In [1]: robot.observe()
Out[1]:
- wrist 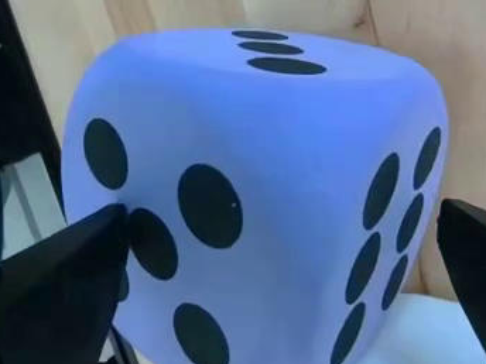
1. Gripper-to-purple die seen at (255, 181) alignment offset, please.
left: 0.4 inches / up: 0.9 inches
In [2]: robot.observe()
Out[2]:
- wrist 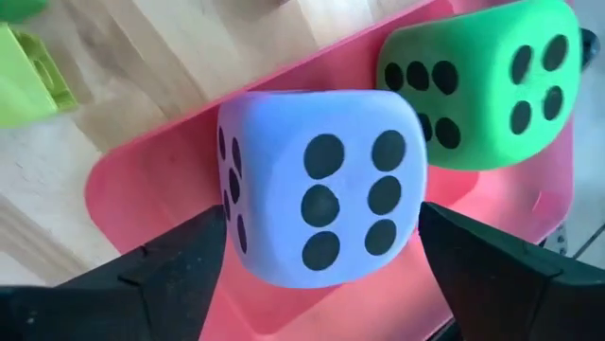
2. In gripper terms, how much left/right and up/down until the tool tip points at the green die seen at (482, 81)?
right: 2.7 inches / up: 1.7 inches
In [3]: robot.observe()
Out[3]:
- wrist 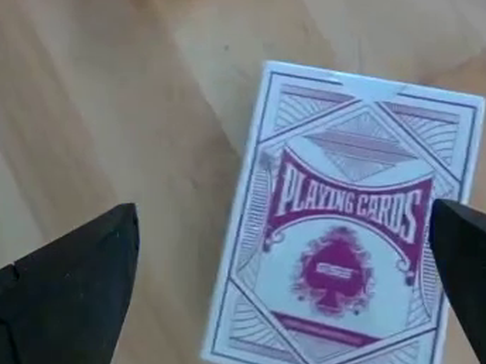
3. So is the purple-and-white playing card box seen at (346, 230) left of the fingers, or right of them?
right
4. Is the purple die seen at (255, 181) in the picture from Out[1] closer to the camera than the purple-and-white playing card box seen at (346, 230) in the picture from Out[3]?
yes
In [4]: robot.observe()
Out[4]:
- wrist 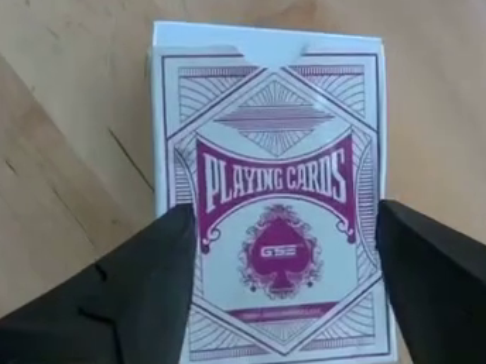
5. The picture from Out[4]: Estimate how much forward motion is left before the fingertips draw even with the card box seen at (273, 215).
about 0.6 inches
